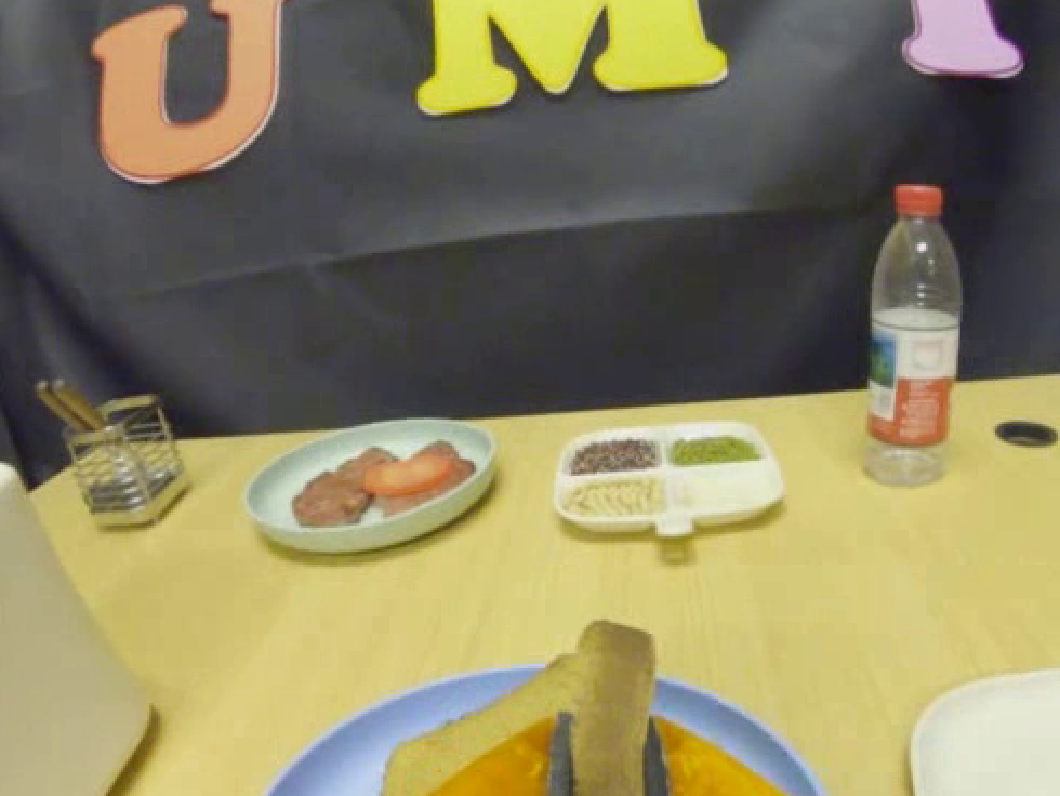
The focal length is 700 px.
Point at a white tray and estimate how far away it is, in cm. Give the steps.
Pixel: (714, 492)
Edge pixels: (557, 480), (782, 480)
Apparent span = 782 - 557 = 225 px
Physical span ~ 16.3 cm
Distance = focal length * physical span / apparent span = 700 * 16.3 / 225 = 50.7 cm
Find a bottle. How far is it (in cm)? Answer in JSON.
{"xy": [918, 271], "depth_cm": 42.6}
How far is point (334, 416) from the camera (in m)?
0.80
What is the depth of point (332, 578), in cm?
41.5
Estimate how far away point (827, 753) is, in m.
0.25
